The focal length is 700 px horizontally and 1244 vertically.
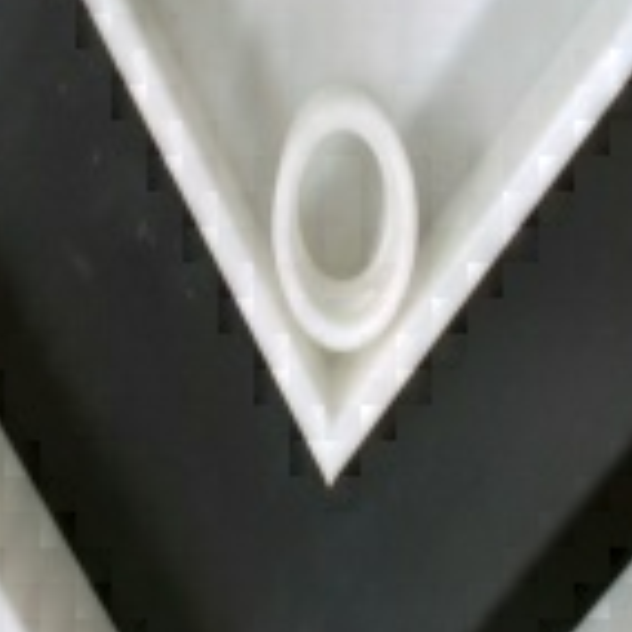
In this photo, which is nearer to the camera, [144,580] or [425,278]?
[425,278]

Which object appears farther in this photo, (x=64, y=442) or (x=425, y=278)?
(x=64, y=442)

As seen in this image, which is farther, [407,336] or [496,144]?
[496,144]

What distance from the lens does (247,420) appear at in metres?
0.193

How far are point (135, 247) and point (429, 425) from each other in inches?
3.30

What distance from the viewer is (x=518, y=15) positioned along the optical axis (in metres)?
0.177

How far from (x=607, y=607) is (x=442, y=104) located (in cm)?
9.5

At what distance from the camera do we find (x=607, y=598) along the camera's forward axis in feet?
0.657

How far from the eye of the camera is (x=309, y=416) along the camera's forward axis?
160mm

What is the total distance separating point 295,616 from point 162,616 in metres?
0.038

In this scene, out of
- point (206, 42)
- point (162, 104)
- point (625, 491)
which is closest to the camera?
point (162, 104)

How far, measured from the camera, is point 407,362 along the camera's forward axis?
0.160m

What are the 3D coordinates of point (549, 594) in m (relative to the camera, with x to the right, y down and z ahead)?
(0.068, 0.046, 0.202)

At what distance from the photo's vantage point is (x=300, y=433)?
19.3 centimetres

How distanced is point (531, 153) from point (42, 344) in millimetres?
128

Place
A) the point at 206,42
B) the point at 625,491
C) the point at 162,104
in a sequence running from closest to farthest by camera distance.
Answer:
the point at 162,104, the point at 206,42, the point at 625,491

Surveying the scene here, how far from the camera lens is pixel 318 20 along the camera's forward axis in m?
0.176

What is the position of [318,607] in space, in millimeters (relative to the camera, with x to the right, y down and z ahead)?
(1, 47, 201)

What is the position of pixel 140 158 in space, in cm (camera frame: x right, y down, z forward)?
(-4.5, -2.3, 18.3)

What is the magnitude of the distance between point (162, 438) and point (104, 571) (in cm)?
2.9

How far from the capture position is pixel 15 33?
7.03 inches

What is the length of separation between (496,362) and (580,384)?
0.95 inches

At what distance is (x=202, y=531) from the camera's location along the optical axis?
198 millimetres
